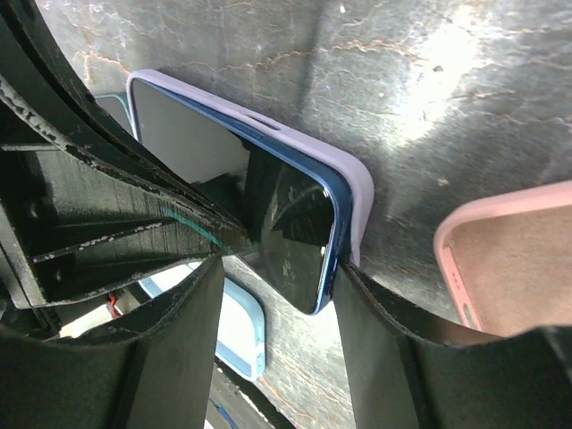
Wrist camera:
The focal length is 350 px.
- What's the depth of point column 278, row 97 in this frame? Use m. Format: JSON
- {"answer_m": 0.141}
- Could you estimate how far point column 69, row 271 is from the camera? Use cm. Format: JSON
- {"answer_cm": 13.6}
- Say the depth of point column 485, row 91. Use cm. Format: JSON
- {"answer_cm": 9.3}
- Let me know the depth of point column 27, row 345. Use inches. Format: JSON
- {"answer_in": 1.5}
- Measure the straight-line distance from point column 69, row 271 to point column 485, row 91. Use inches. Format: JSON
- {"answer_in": 6.1}
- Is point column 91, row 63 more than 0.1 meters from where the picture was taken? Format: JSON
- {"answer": true}
